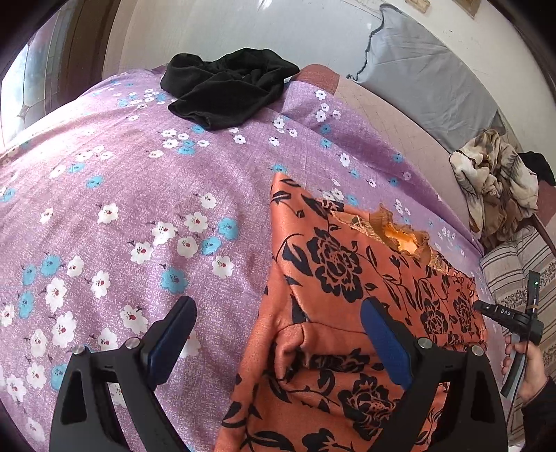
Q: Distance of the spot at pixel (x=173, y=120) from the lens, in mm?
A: 294 mm
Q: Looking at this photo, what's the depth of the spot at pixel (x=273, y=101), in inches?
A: 15.7 in
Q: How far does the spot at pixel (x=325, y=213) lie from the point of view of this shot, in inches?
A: 9.5 in
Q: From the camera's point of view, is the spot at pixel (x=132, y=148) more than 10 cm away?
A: Yes
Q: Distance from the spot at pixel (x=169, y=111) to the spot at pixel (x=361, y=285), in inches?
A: 16.3 in
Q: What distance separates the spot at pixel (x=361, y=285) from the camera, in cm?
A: 18.4 cm
